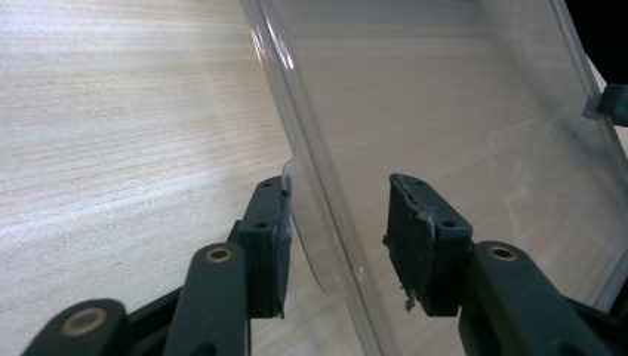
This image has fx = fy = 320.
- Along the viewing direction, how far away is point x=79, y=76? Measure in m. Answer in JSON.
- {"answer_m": 0.108}
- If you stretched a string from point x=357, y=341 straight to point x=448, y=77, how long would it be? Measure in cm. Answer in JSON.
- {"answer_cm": 19.2}
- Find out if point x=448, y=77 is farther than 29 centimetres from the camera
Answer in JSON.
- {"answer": false}
